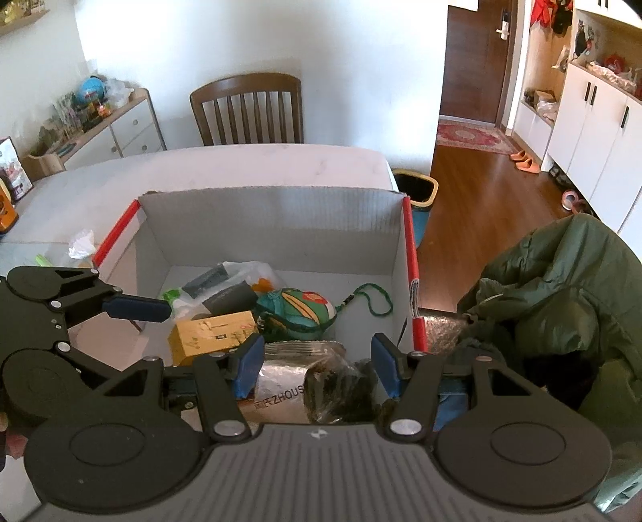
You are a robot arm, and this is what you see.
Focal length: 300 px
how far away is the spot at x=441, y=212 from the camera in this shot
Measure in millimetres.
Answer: Its depth is about 1556 millimetres.
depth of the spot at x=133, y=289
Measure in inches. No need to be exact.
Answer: Looks like 11 inches.
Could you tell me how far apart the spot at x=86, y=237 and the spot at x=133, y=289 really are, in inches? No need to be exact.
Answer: It's about 9 inches.
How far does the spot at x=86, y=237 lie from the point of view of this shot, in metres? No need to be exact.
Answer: 0.38 metres or so.
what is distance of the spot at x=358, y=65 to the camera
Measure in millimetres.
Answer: Maybe 954 millimetres.
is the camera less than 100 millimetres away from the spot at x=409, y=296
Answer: nope
